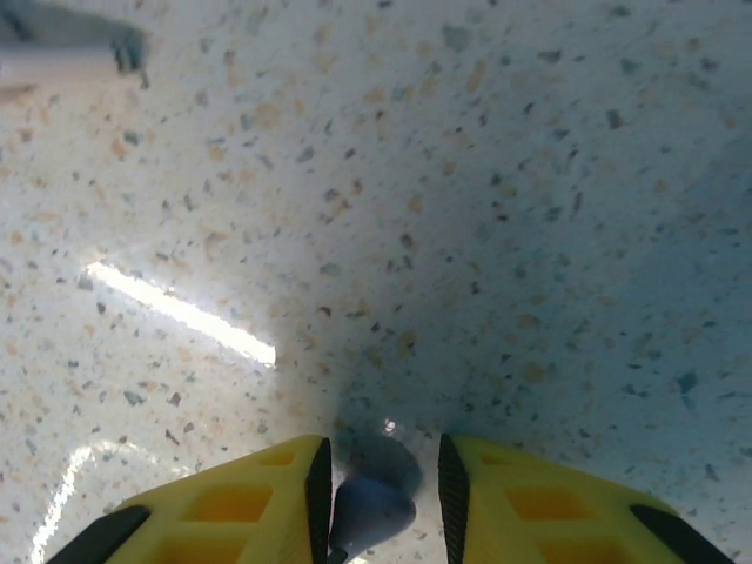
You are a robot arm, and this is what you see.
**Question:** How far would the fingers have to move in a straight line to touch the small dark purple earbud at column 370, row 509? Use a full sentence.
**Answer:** Distance from the claw tips to the small dark purple earbud at column 370, row 509 is estimated at 10 millimetres.

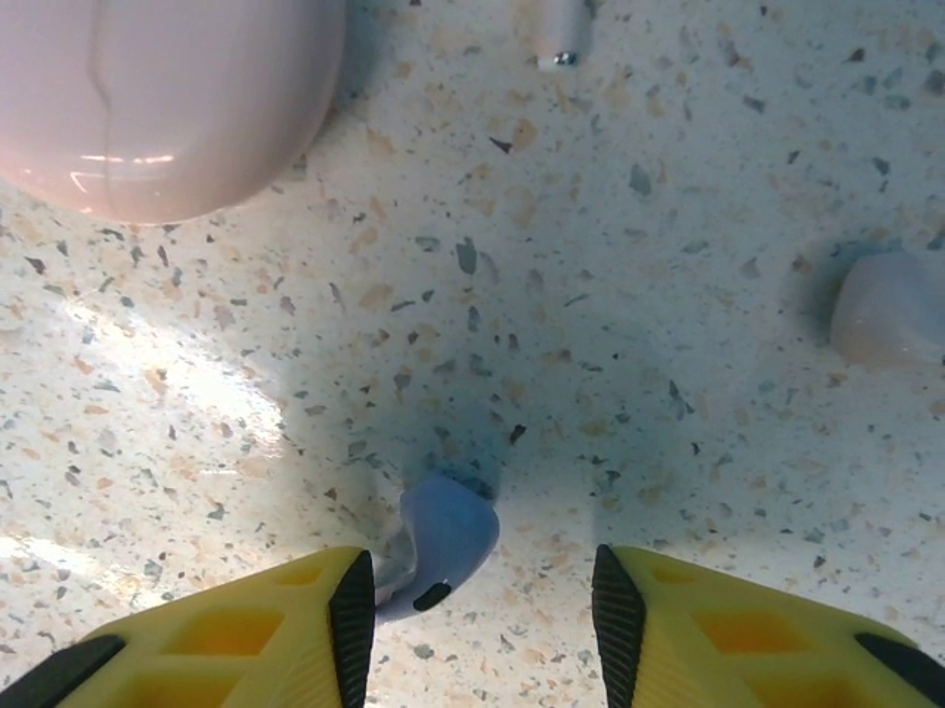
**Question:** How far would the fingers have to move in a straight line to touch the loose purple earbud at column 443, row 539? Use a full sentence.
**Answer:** Distance from the claw tips to the loose purple earbud at column 443, row 539 is estimated at 10 millimetres.

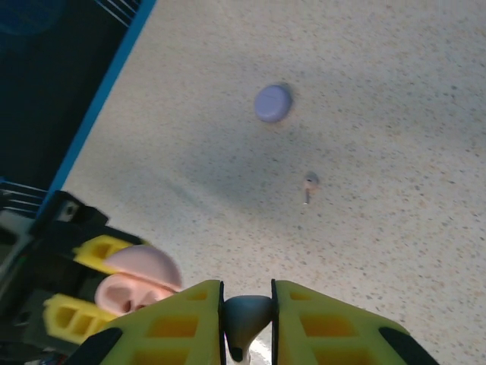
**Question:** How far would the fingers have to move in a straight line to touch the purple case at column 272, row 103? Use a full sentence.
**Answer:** Distance from the claw tips to the purple case at column 272, row 103 is estimated at 316 millimetres.

